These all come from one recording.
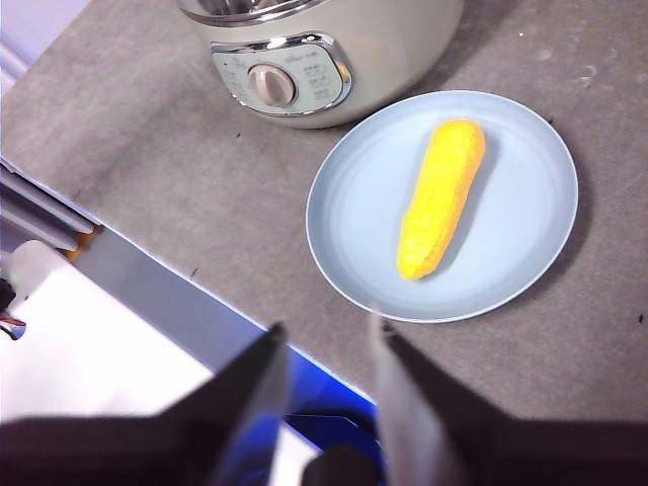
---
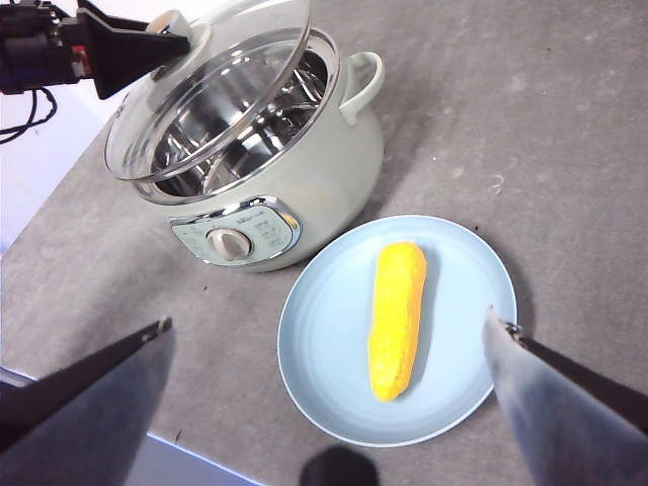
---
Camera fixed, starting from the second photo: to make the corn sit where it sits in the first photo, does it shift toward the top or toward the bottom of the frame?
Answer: toward the top
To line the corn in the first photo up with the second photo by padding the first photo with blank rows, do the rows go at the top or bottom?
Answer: top
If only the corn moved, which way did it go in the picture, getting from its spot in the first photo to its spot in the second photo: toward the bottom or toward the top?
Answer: toward the bottom
